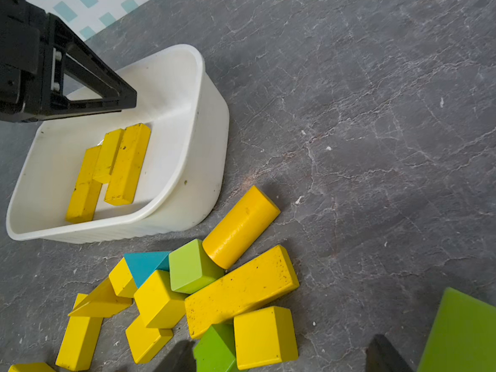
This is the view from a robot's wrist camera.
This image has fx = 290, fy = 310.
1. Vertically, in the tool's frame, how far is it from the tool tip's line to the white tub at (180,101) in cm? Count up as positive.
+3.7
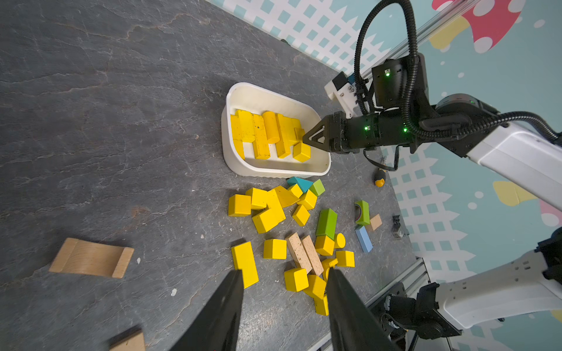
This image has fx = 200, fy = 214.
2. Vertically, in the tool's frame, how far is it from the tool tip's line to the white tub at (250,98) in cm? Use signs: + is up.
+3.2
